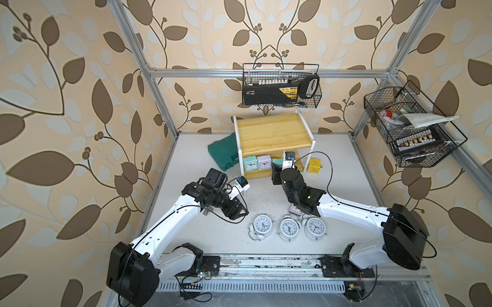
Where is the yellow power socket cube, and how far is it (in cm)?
(314, 166), 100.2 cm
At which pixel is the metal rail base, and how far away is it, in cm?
(285, 273), 74.4 cm
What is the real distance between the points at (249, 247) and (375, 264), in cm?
45.7
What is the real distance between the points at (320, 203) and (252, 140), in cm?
33.6
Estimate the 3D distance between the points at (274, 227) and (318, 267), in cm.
22.8
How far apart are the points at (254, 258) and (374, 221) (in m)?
0.516
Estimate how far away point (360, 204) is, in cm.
51.5
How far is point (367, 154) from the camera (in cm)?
117.6
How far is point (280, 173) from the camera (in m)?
0.632
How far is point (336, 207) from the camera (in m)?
0.542
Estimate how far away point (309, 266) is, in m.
0.764
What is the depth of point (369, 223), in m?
0.466
